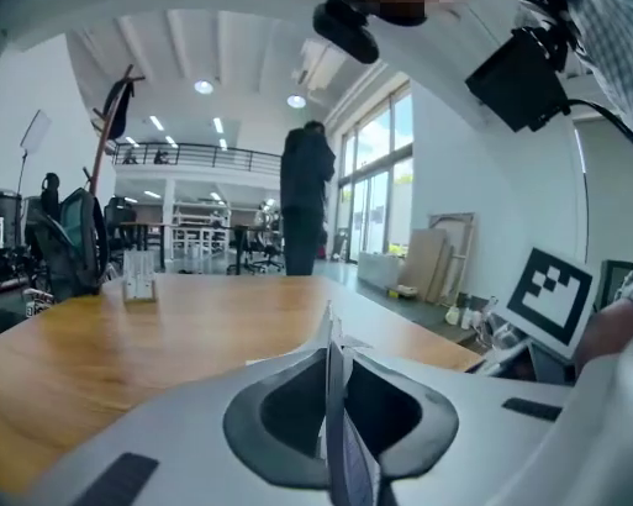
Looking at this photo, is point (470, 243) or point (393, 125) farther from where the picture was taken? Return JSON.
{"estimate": "point (393, 125)"}
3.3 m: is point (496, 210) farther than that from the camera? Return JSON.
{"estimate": false}
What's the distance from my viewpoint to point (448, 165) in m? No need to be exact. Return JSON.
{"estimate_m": 2.2}
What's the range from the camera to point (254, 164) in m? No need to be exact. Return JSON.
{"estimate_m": 5.8}
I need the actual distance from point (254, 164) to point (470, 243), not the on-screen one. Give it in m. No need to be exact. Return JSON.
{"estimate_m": 6.2}
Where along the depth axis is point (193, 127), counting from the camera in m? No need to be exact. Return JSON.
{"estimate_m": 4.8}
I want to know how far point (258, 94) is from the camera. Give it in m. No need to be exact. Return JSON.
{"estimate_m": 4.9}
